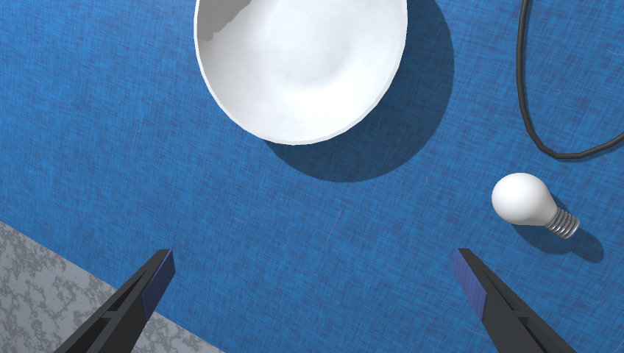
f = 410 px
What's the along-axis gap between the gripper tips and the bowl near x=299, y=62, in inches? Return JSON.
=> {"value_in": 10}
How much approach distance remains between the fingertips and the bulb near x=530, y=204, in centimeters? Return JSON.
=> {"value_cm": 14}
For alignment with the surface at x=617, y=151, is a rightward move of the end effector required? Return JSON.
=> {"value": true}
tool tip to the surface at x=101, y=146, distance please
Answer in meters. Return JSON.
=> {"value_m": 0.40}
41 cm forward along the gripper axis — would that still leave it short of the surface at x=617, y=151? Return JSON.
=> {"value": false}
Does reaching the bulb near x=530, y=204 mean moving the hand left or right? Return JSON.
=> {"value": "right"}
